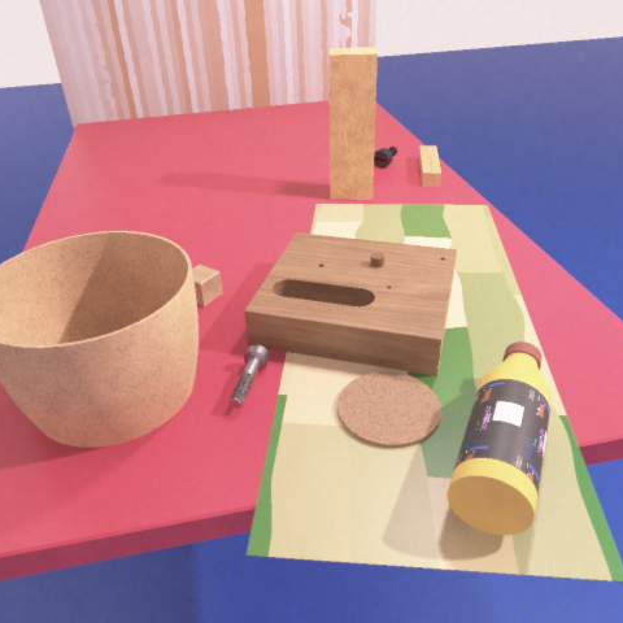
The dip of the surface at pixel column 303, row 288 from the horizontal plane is 90°.
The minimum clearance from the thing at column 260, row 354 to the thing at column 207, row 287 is 10.9 cm.
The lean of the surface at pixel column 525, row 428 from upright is 65°.
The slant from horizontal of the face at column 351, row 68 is 90°.
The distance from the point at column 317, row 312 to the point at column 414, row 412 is 12.7 cm.
